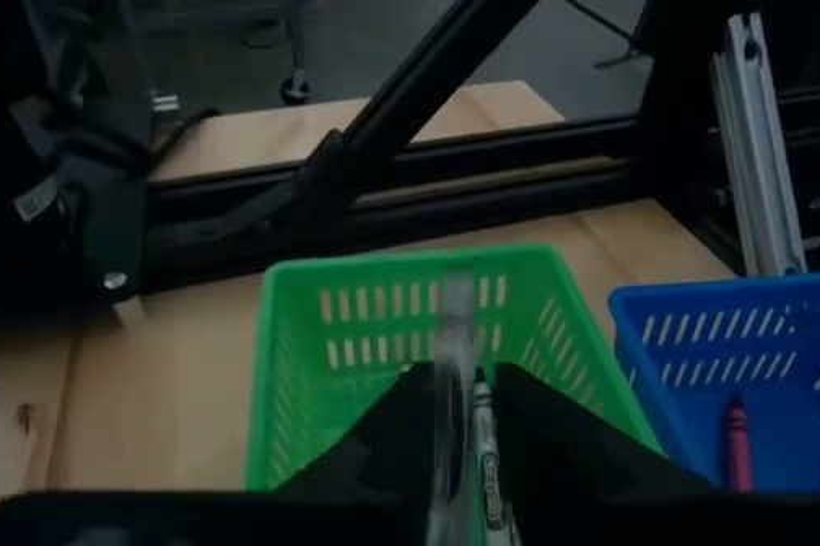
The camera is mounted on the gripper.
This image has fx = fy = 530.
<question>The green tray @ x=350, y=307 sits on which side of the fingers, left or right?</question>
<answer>left</answer>
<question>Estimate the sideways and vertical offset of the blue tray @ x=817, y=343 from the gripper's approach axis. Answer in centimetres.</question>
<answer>right 14.7 centimetres; down 3.4 centimetres</answer>
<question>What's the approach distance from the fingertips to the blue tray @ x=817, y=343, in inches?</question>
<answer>3.7 inches</answer>
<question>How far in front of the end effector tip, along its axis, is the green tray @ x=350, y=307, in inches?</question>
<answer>3.7 inches</answer>
